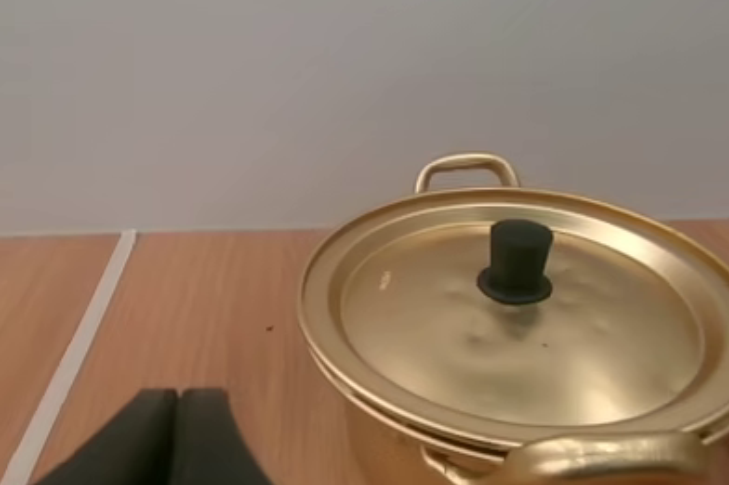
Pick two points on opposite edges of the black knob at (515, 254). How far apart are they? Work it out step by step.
Real size ≈ 3.3 cm
Endpoints: (514, 304), (517, 220)
Size in pixels = √((517 - 514)² + (304 - 220)²) = 84 px
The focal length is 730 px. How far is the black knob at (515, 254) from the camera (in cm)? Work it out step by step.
Distance = focal length × real size / size in pixels = 730 × 3.3 / 84 = 28.7 cm
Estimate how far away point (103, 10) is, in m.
0.440
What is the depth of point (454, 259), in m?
0.313
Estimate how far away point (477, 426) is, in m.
0.224
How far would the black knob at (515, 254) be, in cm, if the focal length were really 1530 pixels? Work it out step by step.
Distance = focal length × real size / size in pixels = 1530 × 3.3 / 84 = 60.1 cm
